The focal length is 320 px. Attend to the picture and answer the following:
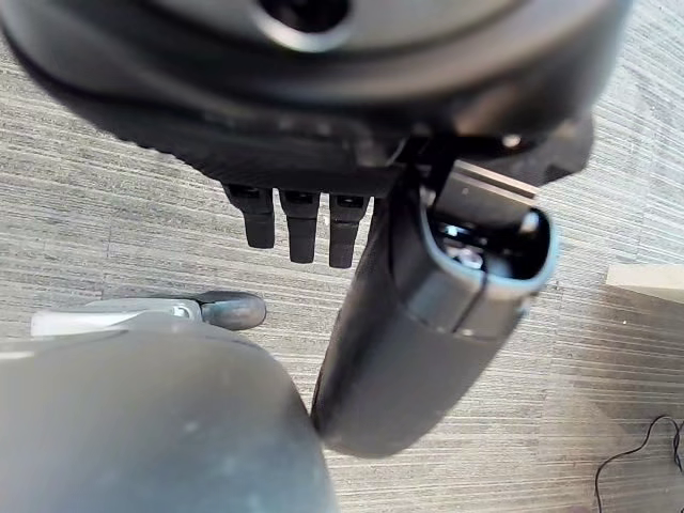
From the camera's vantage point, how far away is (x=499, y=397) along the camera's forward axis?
0.798 metres

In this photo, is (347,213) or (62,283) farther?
(62,283)

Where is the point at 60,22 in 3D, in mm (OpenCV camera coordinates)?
(-39, -32, 41)

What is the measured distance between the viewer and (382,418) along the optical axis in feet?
0.281

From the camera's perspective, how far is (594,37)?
4.1 cm

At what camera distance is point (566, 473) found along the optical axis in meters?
0.860

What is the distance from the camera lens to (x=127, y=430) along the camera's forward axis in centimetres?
10.2

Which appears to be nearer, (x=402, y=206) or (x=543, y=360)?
(x=402, y=206)

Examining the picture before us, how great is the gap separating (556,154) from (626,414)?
1.193m

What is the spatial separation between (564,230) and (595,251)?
0.383 ft

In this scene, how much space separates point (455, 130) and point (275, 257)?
24.09 inches

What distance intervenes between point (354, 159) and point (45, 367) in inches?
5.46

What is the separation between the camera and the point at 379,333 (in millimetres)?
68

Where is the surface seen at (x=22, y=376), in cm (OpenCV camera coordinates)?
(-12.0, 3.9, 11.5)

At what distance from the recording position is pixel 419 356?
0.067m

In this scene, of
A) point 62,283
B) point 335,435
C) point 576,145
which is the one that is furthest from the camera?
point 62,283

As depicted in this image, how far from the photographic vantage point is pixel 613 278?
0.865 meters

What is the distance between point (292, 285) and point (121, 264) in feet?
0.985

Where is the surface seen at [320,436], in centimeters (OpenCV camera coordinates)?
(-1.2, 5.6, 10.8)

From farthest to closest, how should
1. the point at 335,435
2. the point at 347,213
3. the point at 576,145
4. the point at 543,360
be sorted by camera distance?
the point at 543,360, the point at 347,213, the point at 335,435, the point at 576,145

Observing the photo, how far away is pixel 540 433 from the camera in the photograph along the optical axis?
83.3 centimetres

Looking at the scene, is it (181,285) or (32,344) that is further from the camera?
(181,285)

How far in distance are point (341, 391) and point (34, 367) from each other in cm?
11.9
